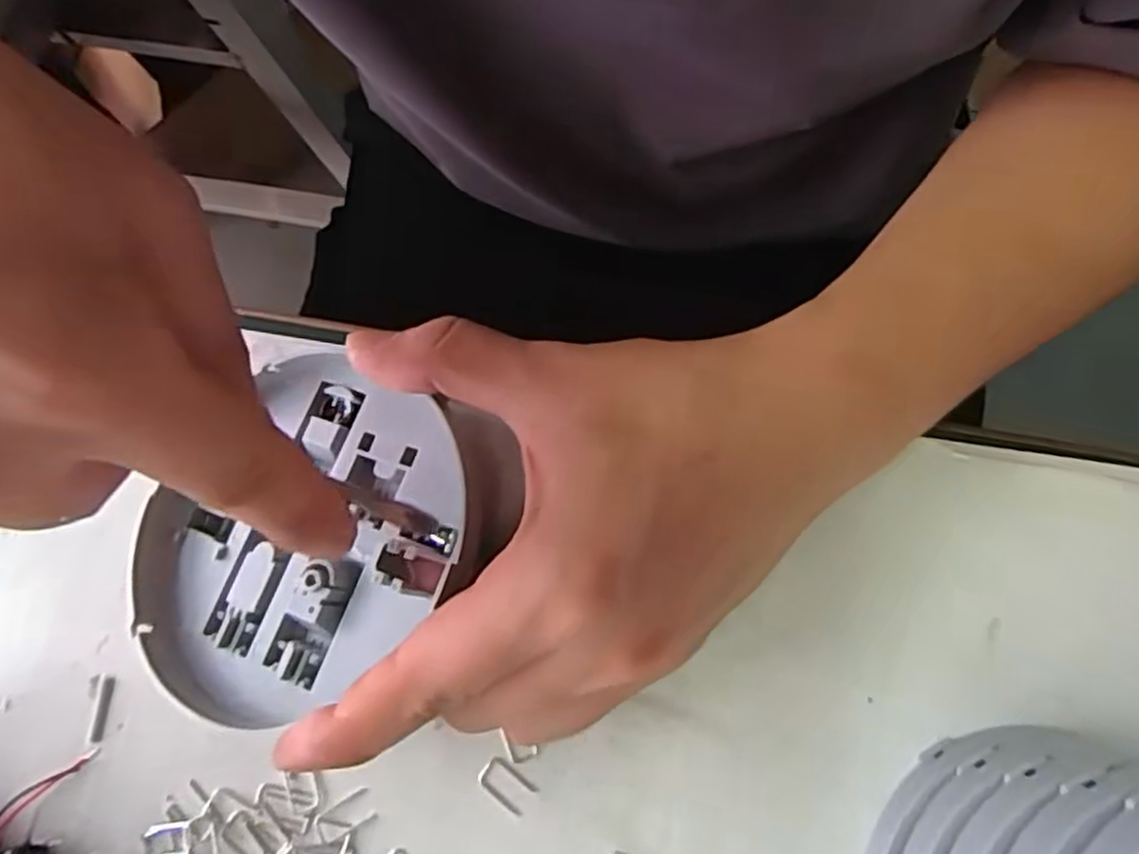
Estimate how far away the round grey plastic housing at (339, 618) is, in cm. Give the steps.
Endpoints: (412, 395), (219, 725)
Actual size ≈ 11.3 cm
Size in the image = √((412 - 219)² + (725 - 395)²) = 382 px
Focal length ≈ 710 px
Distance from the camera = focal length × actual size / size in the image = 710 × 11.3 / 382 = 21.0 cm
